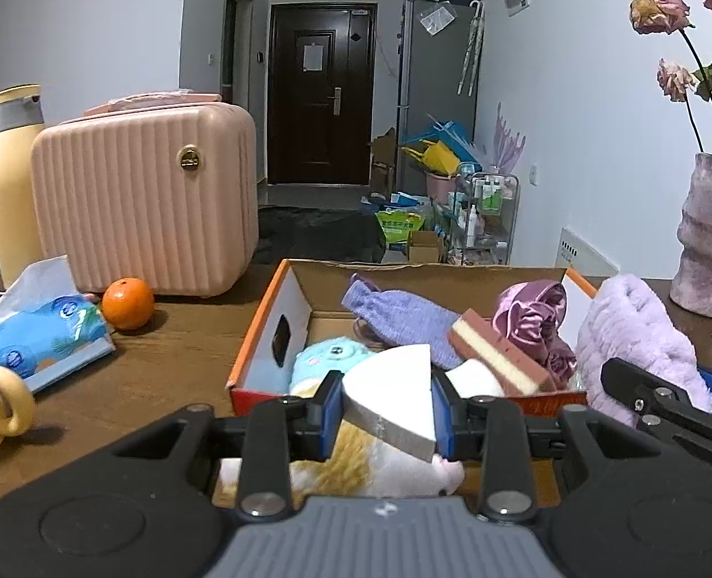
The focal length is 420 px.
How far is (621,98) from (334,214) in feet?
3.219

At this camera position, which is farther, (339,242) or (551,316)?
(339,242)

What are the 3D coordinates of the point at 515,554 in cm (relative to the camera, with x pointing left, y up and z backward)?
(-2.1, -3.7, -4.7)

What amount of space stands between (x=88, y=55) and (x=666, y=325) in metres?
3.256

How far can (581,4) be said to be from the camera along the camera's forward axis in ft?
3.688

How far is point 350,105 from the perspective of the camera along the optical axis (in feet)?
14.362

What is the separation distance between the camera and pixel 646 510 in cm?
4.8

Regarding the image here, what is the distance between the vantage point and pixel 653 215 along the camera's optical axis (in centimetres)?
90.2

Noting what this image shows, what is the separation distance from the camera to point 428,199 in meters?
2.795

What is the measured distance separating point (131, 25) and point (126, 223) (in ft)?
8.581

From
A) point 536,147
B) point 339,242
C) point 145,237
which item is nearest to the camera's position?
point 145,237

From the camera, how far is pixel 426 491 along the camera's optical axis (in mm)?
212

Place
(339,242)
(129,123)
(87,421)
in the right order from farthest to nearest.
(339,242), (129,123), (87,421)

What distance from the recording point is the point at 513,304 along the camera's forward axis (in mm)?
339

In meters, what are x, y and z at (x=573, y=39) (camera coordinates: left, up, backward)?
(-0.816, 0.960, -1.245)

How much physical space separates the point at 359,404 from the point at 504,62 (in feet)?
8.265

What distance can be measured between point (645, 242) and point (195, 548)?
1216 millimetres

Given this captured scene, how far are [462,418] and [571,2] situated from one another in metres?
1.779

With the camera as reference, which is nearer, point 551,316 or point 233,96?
point 551,316

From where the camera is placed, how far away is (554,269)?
451mm

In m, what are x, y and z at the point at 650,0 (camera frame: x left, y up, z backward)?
(-0.281, 0.283, -0.259)

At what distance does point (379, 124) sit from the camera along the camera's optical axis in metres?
4.468

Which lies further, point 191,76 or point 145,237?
point 191,76
